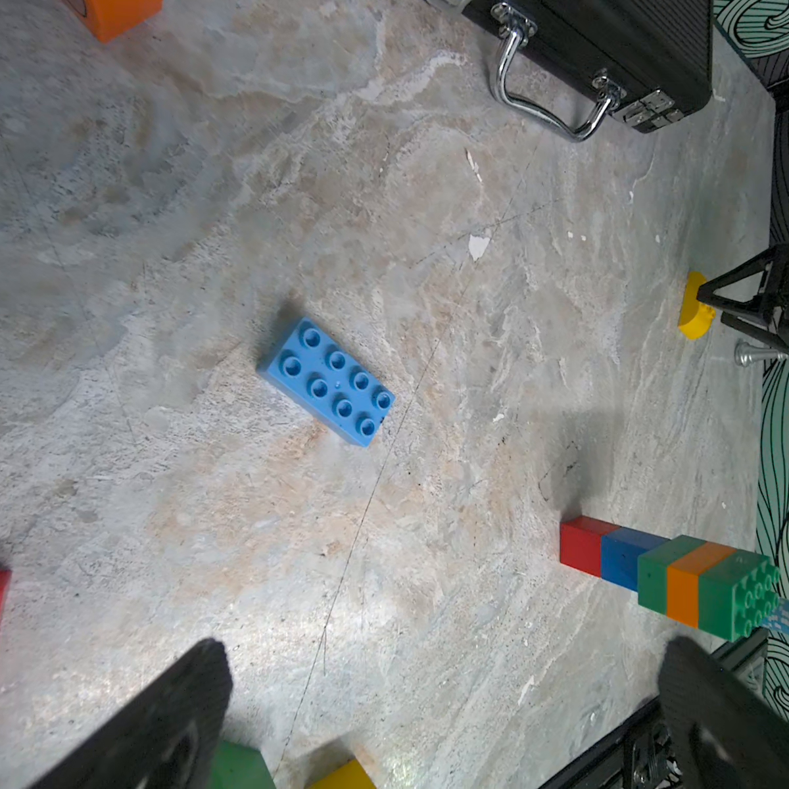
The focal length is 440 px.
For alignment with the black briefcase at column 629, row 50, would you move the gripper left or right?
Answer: Right!
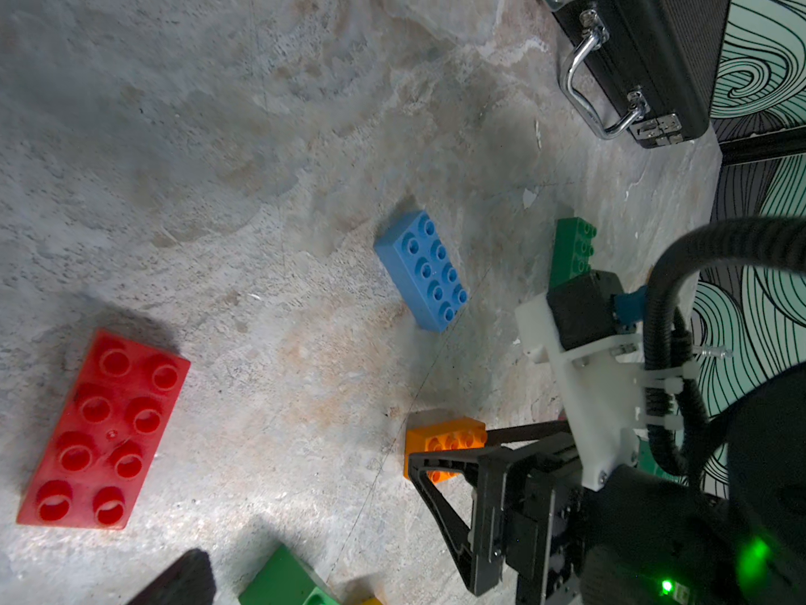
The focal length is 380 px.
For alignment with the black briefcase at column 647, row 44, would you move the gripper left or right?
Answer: Right!
